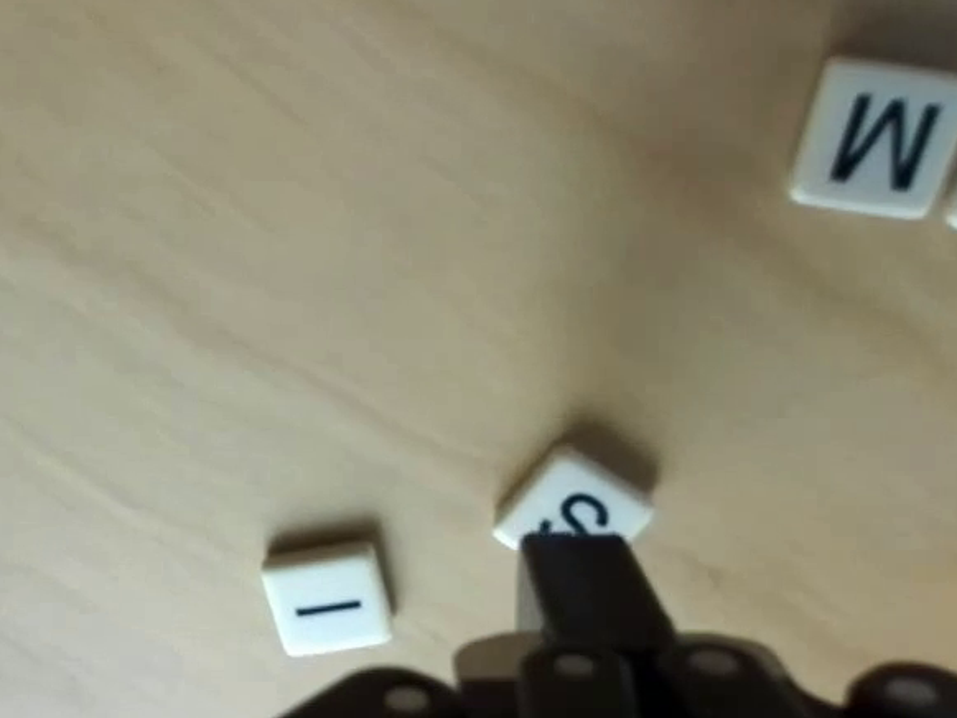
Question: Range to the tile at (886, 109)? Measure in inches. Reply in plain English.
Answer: Somewhere near 6.0in.

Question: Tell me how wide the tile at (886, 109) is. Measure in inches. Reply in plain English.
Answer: About 0.8in, judging by the image.

